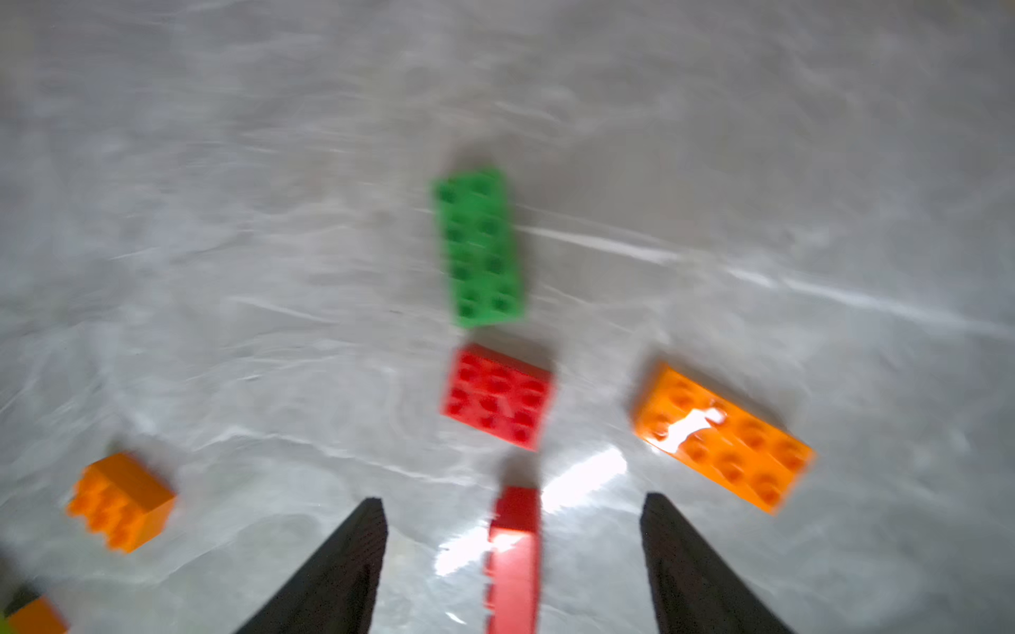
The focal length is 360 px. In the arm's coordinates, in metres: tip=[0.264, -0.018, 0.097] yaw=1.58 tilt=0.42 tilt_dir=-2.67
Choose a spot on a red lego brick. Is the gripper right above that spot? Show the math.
Red lego brick: at (498, 390)
Going straight down, the gripper lands at: (537, 418)
Offset right in the picture ≈ -0.018 m
Offset up in the picture ≈ 0.011 m
Picture right, in the arm's axes = (cos(yaw), sin(yaw)) = (cos(1.58), sin(1.58)) = (-0.009, 1.000)
Picture up, in the arm's axes = (-sin(yaw), cos(yaw)) = (-1.000, -0.009)
Move = offset right × picture right + offset up × picture up = -0.018 × (-0.009, 1.000) + 0.011 × (-1.000, -0.009) = (-0.011, -0.018) m
New position = tip + move = (0.264, -0.018) + (-0.011, -0.018) = (0.253, -0.036) m
Length of the move = √((-0.011)² + (-0.018)²) = 0.021 m
Lined up (within 0.02 m)? 0.021 ≥ 0.02, so no
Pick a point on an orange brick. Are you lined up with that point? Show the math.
Orange brick: at (121, 500)
Going straight down, the gripper lands at: (537, 418)
Offset right in the picture ≈ -0.253 m
Offset up in the picture ≈ -0.067 m
Picture right, in the arm's axes = (cos(yaw), sin(yaw)) = (cos(1.58), sin(1.58)) = (-0.009, 1.000)
Picture up, in the arm's axes = (-sin(yaw), cos(yaw)) = (-1.000, -0.009)
Move = offset right × picture right + offset up × picture up = -0.253 × (-0.009, 1.000) + (-0.067) × (-1.000, -0.009) = (0.069, -0.252) m
New position = tip + move = (0.264, -0.018) + (0.069, -0.252) = (0.333, -0.270) m
Length of the move = √(0.069² + (-0.252)²) = 0.261 m
Lined up (within 0.02 m)? 0.261 ≥ 0.02, so no
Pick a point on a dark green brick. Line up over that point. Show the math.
Dark green brick: at (470, 196)
Going straight down, the gripper lands at: (537, 418)
Offset right in the picture ≈ -0.030 m
Offset up in the picture ≈ 0.093 m
Picture right, in the arm's axes = (cos(yaw), sin(yaw)) = (cos(1.58), sin(1.58)) = (-0.009, 1.000)
Picture up, in the arm's axes = (-sin(yaw), cos(yaw)) = (-1.000, -0.009)
Move = offset right × picture right + offset up × picture up = -0.030 × (-0.009, 1.000) + 0.093 × (-1.000, -0.009) = (-0.093, -0.031) m
New position = tip + move = (0.264, -0.018) + (-0.093, -0.031) = (0.171, -0.049) m
Length of the move = √((-0.093)² + (-0.031)²) = 0.098 m
Already lined up (within 0.02 m)? 0.098 ≥ 0.02, so no
